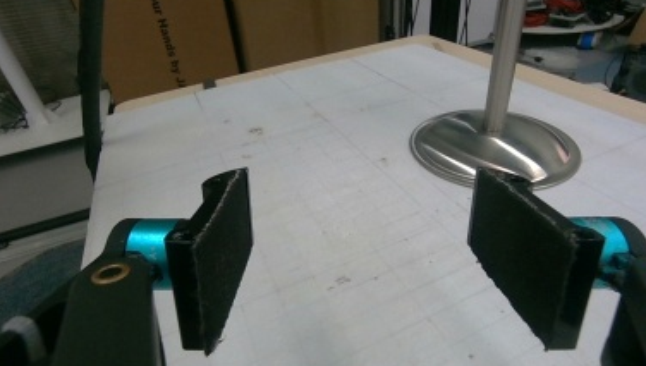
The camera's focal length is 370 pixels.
The point at (150,100) from the point at (174,207), distance in centimetres? roughly 30.9 centimeters
If you measured from the camera, would the point at (579,64) or the point at (4,287) be closer? the point at (4,287)
Give me the difference in range between the point at (174,207) and the point at (219,310), the first being farther. Use centimetres. roughly 24.1 centimeters
what is distance of the point at (150,100) to the camera
Use centimetres. roughly 55.8 centimeters
Please report the distance between the lens and the point at (505,207). Use centimetres. roughly 8.8 centimeters
dist the point at (219,310) to the point at (579,64) in centimetres? roughly 300.9 centimeters
What's the range from the camera to the point at (16,329) in centimetres? roughly 6.3 centimeters
